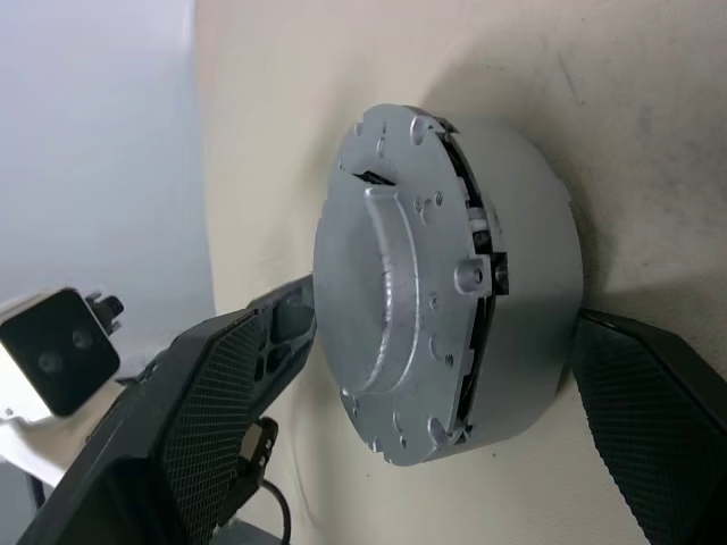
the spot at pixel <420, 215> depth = 3 inches
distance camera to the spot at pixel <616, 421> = 3 inches
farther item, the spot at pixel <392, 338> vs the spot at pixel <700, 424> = the spot at pixel <392, 338>
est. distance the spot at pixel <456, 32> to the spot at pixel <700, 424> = 4 inches
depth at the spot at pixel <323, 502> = 10 inches
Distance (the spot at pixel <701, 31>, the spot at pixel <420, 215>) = 2 inches
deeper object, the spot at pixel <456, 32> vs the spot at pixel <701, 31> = the spot at pixel <456, 32>
